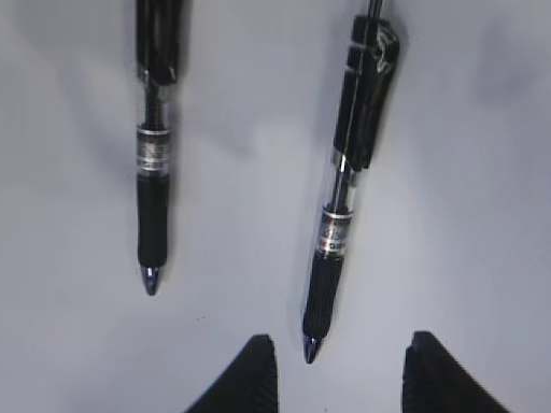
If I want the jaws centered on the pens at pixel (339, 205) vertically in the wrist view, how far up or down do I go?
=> Up by 0.006 metres
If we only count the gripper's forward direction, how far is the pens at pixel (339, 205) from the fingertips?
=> 0.077 metres
